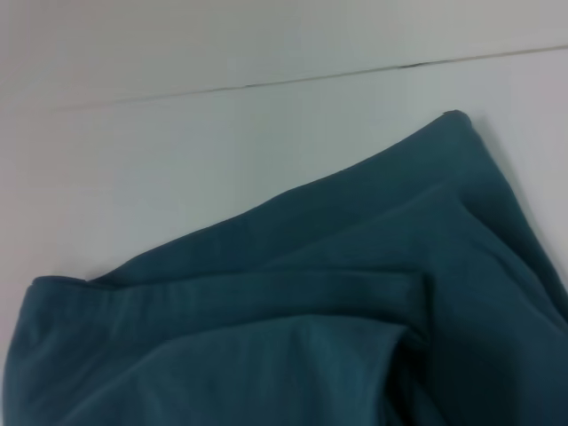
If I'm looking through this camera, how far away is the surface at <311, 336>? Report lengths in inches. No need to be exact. About 10 inches.
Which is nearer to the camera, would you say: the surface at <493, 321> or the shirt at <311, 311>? The surface at <493, 321>.
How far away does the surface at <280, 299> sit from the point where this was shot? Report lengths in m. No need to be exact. About 0.28 metres.
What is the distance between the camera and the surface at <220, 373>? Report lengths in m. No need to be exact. About 0.27 metres.
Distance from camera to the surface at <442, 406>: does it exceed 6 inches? Yes.
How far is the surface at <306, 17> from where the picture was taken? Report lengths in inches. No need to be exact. About 15 inches.
